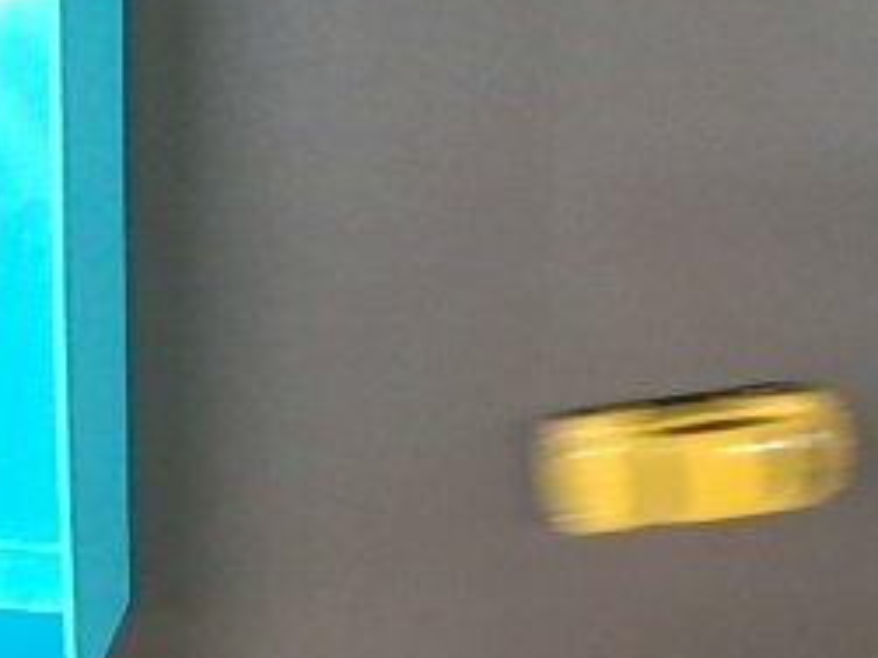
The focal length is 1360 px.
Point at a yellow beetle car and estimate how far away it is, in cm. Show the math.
Pixel: (746, 453)
Endpoints: (538, 480), (853, 437)
Apparent size = √((853 − 538)² + (480 − 437)²) = 318 px
Physical size ≈ 12.5 cm
Depth = focal length × physical size / apparent size = 1360 × 12.5 / 318 = 53.5 cm
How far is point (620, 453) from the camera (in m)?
0.52
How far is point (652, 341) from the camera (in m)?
0.53
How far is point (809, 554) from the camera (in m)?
0.55
